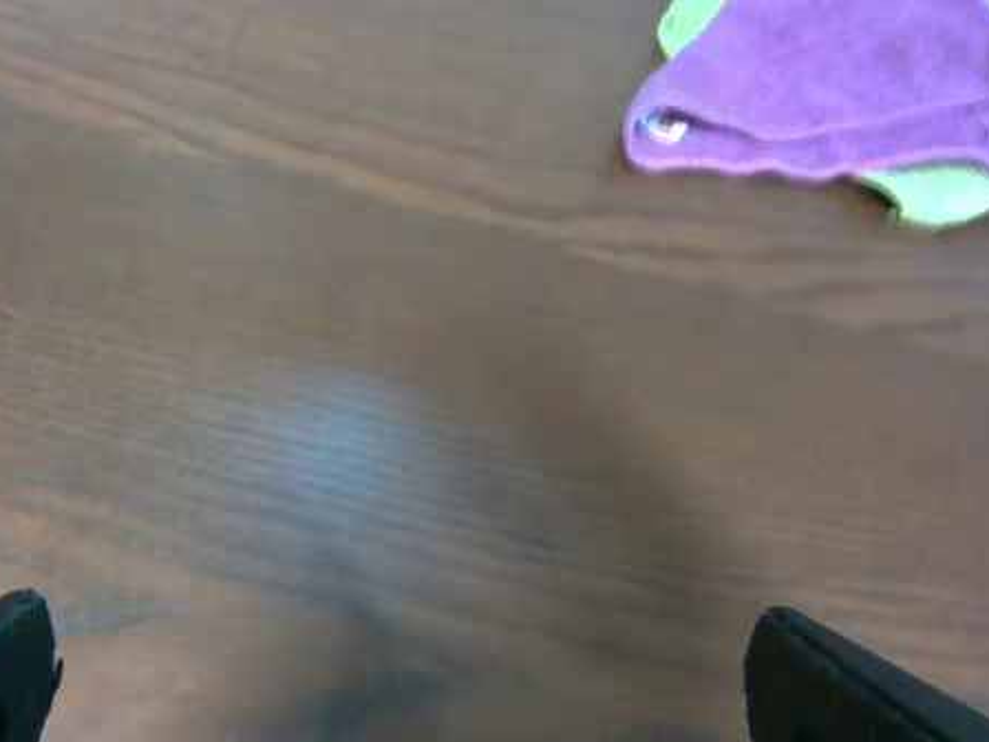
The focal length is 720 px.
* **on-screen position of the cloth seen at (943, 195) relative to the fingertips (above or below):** above
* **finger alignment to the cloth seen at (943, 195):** 27 centimeters right, 2 centimeters up
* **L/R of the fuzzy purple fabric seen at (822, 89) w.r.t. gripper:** right
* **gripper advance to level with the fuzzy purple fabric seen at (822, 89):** 33 centimeters
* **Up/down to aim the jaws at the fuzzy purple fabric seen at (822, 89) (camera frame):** up
